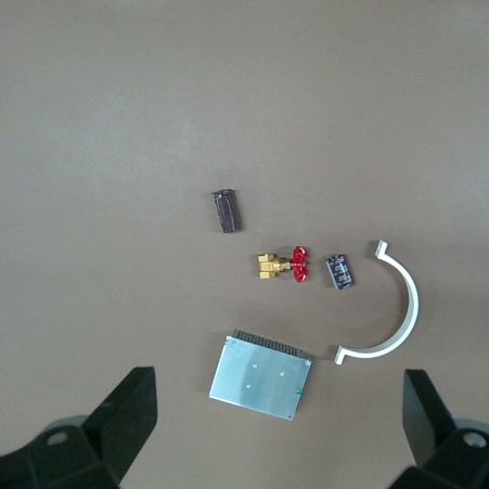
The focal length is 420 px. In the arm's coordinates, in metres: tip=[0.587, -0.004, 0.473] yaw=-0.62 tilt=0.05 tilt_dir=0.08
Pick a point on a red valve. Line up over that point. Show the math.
Red valve: pixel (298, 264)
Where the gripper would land: (287, 258)
Gap right in the image ≈ 0.017 m
Gap up in the image ≈ -0.004 m
Image right, in the arm's axes = (cos(yaw), sin(yaw)) = (cos(-0.62), sin(-0.62)) = (0.814, -0.581)
Image up, in the arm's axes = (-sin(yaw), cos(yaw)) = (0.581, 0.814)
Move = gap right · image right + gap up · image up = 0.017 · (0.814, -0.581) + (-0.004) · (0.581, 0.814) = (0.012, -0.013) m
Target = tip + move = (0.587, -0.004) + (0.012, -0.013) = (0.599, -0.017) m
Distance to move = √(0.012² + (-0.013)²) = 0.018 m
Lined up to begin with (within 0.02 m)? 0.018 < 0.02, so yes
